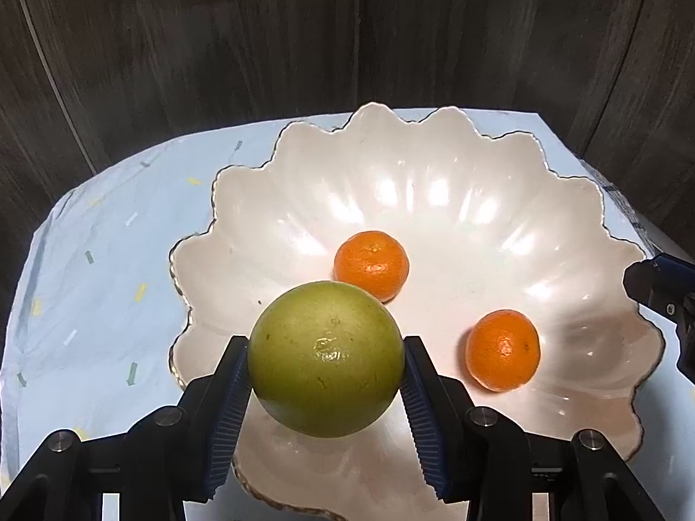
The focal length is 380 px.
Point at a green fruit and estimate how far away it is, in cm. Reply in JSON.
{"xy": [327, 348], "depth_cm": 8.9}
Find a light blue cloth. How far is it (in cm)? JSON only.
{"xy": [98, 312], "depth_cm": 23.6}
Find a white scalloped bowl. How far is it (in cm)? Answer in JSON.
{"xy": [491, 229], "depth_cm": 26.6}
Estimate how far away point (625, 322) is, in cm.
17.3
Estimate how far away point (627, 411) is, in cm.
13.6
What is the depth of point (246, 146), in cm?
34.7
